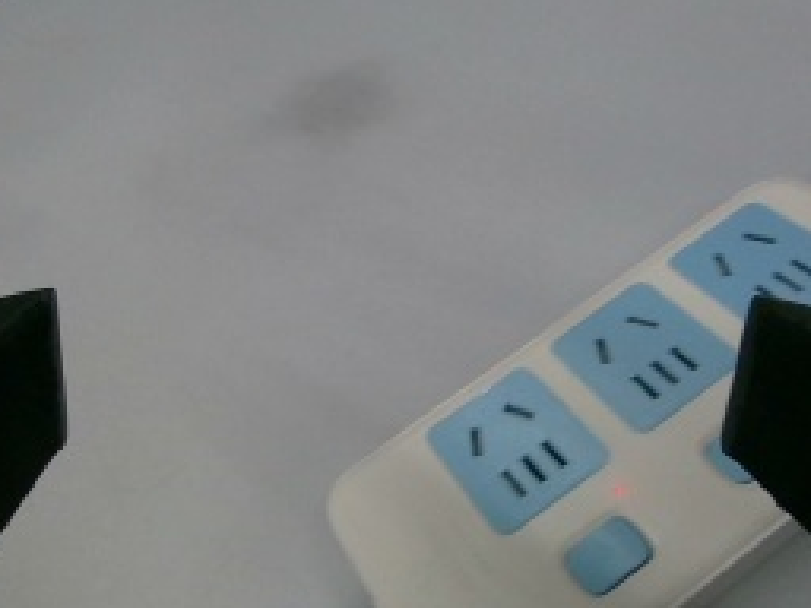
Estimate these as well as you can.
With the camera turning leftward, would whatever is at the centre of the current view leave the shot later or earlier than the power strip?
later
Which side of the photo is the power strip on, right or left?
right
